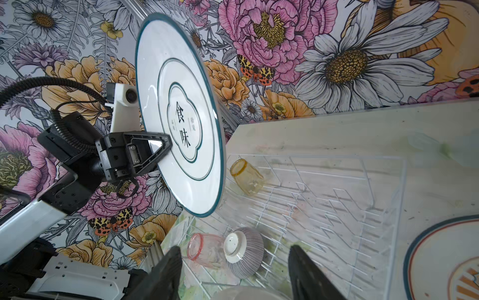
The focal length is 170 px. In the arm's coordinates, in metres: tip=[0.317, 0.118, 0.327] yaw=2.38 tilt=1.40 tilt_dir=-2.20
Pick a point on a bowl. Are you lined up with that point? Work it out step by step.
Bowl: at (244, 252)
Where the gripper would land if lowered vertically: below the picture
Gap right in the picture ≈ -0.166 m
Gap up in the picture ≈ 0.131 m
Picture right, in the arm's axes = (cos(yaw), sin(yaw)) = (cos(2.38), sin(2.38)) = (-0.724, 0.690)
Picture up, in the arm's axes = (-sin(yaw), cos(yaw)) = (-0.690, -0.724)
Move = gap right × picture right + gap up × picture up = -0.166 × (-0.724, 0.690) + 0.131 × (-0.690, -0.724) = (0.030, -0.209) m
New position = tip + move = (0.317, 0.118) + (0.030, -0.209) = (0.347, -0.091) m
Length of the move = √(0.030² + (-0.209)²) = 0.211 m
Lined up (within 0.02 m)? 0.211 ≥ 0.02, so no
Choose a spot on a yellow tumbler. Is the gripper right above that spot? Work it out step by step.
Yellow tumbler: at (246, 179)
Where the gripper would land if lowered vertically: below the picture
Gap right in the picture ≈ -0.133 m
Gap up in the picture ≈ 0.314 m
Picture right, in the arm's axes = (cos(yaw), sin(yaw)) = (cos(2.38), sin(2.38)) = (-0.724, 0.690)
Picture up, in the arm's axes = (-sin(yaw), cos(yaw)) = (-0.690, -0.724)
Move = gap right × picture right + gap up × picture up = -0.133 × (-0.724, 0.690) + 0.314 × (-0.690, -0.724) = (-0.120, -0.319) m
New position = tip + move = (0.317, 0.118) + (-0.120, -0.319) = (0.197, -0.201) m
Length of the move = √((-0.120)² + (-0.319)²) = 0.341 m
Lined up (within 0.02 m)? 0.341 ≥ 0.02, so no
